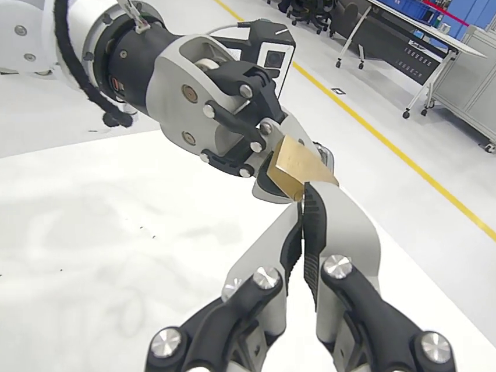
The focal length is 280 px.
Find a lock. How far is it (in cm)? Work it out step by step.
Pixel: (300, 166)
Edge pixels: (281, 190), (316, 156)
Size in the image = sqrt((316 - 281)**2 + (190 - 156)**2) = 49 px
True size ~ 3.2 cm
Distance from the camera = focal length * true size / size in the image = 280 * 3.2 / 49 = 18.3 cm
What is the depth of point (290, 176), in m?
0.174
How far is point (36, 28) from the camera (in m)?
0.165
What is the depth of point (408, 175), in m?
2.025
